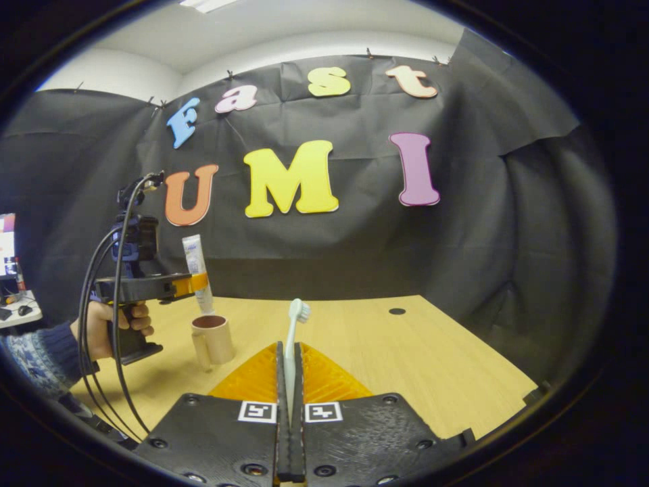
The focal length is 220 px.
depth of the spot at (449, 227)
(in inches) Reply in plain English. -> I'd estimate 26.7 inches.
How much farther than the spot at (356, 387) is the spot at (322, 146) from the camera in inches? Reply in plain English. -> My estimate is 27.0 inches.
More than 10 inches between the camera and the spot at (209, 241)? -> yep
So how far is the spot at (356, 387) from the spot at (160, 197) in inches? Reply in plain English. -> 48.0 inches or so.
Find the distance between the spot at (272, 268) and the camera. (in inches) Reply in plain English. -> The depth is 31.2 inches.
At what distance from the camera does the spot at (160, 197) appear in inches? Reply in plain English. -> Maybe 34.4 inches.
Quick one: depth of the spot at (155, 270) in inches? Reply in plain English. -> It's about 33.3 inches away.
